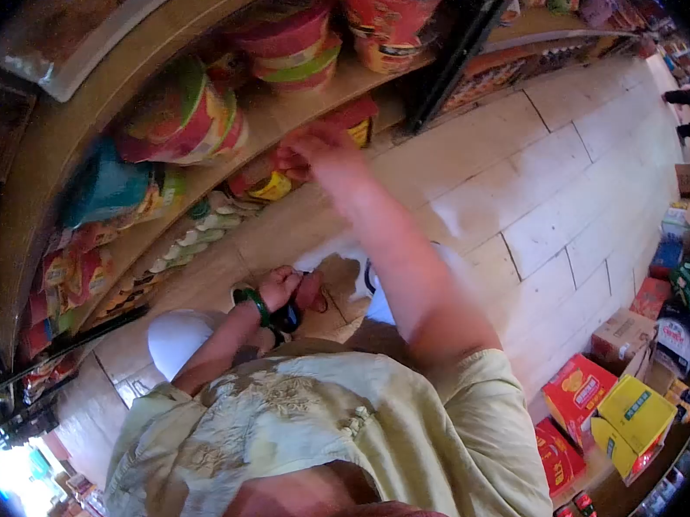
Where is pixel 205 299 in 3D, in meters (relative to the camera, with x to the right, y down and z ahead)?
(-0.482, 0.141, 0.831)

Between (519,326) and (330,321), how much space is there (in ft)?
2.261

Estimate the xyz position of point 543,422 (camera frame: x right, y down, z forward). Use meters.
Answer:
(0.927, 0.756, 0.801)

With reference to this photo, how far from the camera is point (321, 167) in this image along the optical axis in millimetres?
252

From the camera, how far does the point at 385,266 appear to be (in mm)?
268

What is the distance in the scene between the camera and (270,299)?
1.452 ft

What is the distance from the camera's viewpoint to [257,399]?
22.1 cm

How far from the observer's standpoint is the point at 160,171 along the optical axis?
30.1cm

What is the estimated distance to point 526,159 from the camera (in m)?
0.726

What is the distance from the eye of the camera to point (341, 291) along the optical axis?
79.8cm

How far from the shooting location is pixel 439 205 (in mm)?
767

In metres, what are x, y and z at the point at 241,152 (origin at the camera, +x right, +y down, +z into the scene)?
(-0.165, -0.170, 0.382)

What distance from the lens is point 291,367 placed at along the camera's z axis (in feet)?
0.914
